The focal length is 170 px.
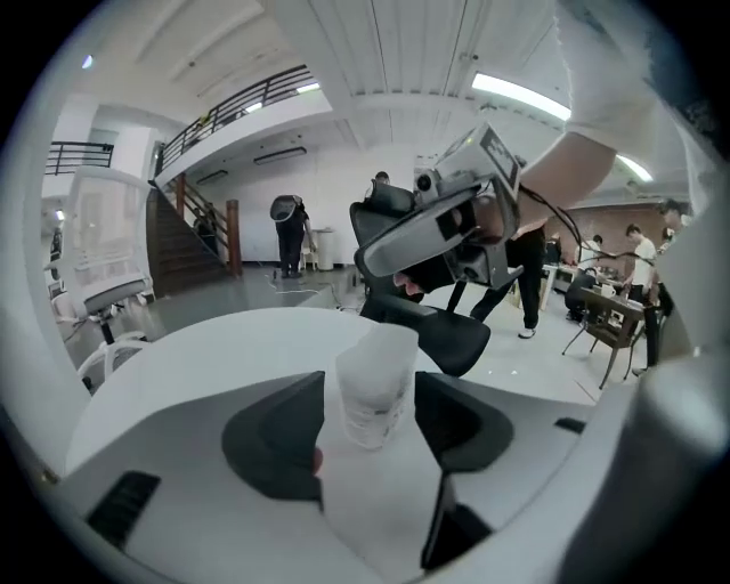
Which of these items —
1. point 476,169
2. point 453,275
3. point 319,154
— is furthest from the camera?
point 319,154

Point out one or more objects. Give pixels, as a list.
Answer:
- cotton swab container [373, 383]

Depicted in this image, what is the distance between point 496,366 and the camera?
4.419ft

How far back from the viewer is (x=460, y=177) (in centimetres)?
12.6

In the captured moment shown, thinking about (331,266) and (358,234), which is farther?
(331,266)

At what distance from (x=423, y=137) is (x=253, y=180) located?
13.008 feet

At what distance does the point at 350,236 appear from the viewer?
3.622m

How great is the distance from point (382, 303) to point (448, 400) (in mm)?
519

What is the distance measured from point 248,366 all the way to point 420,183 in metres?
0.354

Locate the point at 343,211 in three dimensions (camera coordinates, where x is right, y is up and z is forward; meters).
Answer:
(-0.512, 1.689, 3.459)

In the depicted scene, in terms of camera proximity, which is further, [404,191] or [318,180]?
[318,180]

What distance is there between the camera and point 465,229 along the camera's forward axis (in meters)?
0.123

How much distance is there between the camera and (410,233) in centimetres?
11.2

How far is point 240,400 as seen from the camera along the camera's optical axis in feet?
0.151

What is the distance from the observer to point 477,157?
10.8 centimetres

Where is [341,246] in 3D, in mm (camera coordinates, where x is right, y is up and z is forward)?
(-581, 969, 3707)

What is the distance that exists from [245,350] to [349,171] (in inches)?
154.77

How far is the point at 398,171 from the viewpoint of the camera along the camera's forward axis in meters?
3.154
